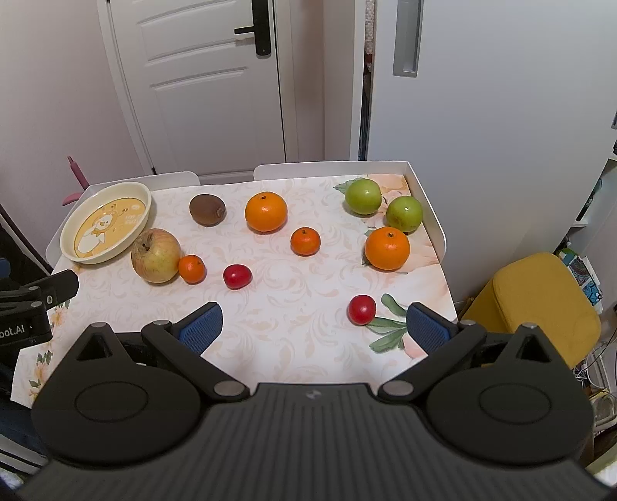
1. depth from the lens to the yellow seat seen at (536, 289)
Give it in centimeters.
68.5 cm.
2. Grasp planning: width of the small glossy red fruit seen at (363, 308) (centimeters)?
3.1 cm.
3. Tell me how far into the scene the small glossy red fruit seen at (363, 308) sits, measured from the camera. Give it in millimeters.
296 mm.
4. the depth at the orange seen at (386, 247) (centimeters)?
34.0 cm.
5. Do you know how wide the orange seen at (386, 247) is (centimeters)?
5.6 cm.
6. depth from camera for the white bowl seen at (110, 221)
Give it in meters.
0.439 m.
